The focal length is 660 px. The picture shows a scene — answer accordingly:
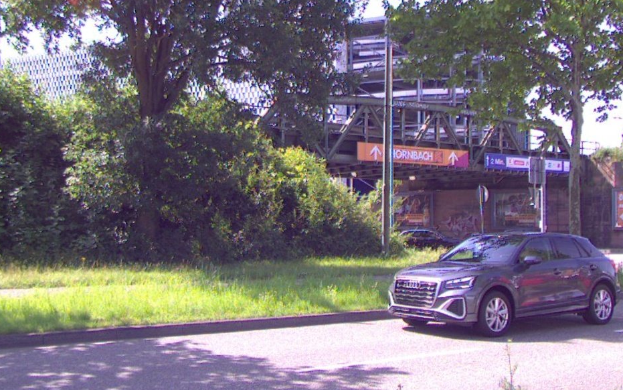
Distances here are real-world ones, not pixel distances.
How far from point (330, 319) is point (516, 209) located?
1708 inches

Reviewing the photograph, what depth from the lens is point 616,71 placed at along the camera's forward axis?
69.2 feet

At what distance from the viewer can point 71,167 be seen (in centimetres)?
2132

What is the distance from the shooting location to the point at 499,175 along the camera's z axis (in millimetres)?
53145

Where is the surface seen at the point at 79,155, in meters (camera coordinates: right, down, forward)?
(-7.68, -1.28, 21.28)

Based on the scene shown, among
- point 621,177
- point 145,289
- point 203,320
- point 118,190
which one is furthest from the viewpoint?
point 621,177

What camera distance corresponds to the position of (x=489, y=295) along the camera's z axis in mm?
10095

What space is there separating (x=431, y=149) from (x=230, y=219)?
764 inches

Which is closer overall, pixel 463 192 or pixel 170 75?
pixel 170 75

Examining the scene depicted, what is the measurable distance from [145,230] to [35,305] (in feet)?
42.4

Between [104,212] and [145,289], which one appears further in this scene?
[104,212]

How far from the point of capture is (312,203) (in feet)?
84.7

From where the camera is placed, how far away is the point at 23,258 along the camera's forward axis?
19501mm

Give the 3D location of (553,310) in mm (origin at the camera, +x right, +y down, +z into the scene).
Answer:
(4341, 2015, 12287)

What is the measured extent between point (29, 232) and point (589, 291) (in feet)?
53.3

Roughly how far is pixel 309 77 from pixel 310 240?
20.5ft

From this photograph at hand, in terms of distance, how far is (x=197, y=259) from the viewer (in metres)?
22.4

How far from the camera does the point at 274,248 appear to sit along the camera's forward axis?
24.6 metres

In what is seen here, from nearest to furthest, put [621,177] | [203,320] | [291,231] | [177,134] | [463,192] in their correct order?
[203,320] < [177,134] < [291,231] < [621,177] < [463,192]

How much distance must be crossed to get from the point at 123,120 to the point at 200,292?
11690 millimetres

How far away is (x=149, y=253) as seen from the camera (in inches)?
847

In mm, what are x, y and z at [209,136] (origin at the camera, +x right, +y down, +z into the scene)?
(-3711, -2036, 23631)

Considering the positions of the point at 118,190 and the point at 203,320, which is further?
the point at 118,190
